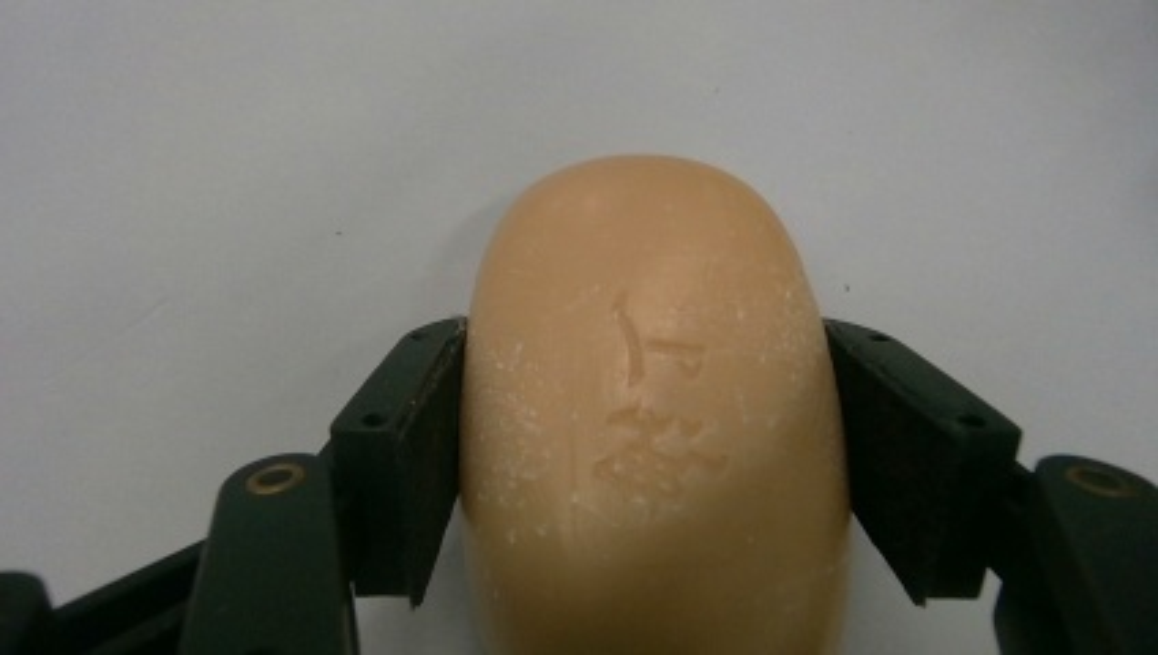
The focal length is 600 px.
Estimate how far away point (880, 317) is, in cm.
11.9
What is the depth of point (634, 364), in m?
0.07
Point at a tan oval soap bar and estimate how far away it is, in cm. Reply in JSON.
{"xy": [656, 489], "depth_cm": 6.9}
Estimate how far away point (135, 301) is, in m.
0.12
